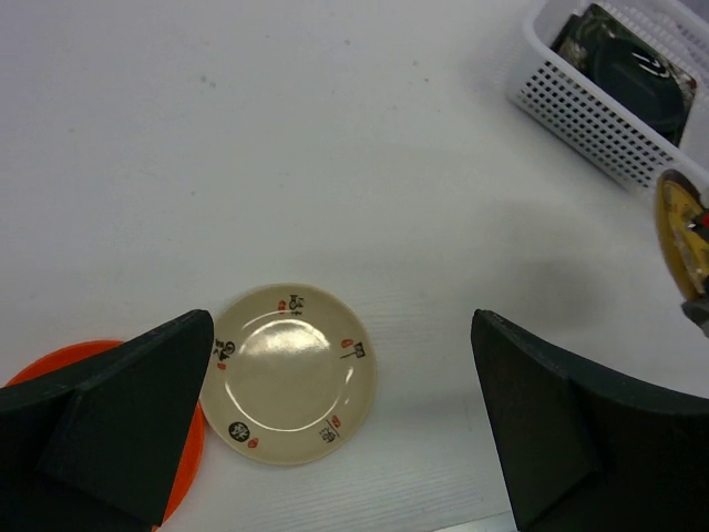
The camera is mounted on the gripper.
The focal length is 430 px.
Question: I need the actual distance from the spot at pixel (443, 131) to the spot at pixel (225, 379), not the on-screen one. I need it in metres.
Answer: ~0.370m

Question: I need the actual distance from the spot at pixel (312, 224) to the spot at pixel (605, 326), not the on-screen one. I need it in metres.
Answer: ~0.349m

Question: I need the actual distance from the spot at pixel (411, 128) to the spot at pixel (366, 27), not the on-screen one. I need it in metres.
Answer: ~0.151m

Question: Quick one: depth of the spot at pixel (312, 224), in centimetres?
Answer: ~43.1cm

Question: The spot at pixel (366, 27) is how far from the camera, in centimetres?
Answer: ~53.7cm

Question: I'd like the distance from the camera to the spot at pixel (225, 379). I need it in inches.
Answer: ~14.1in

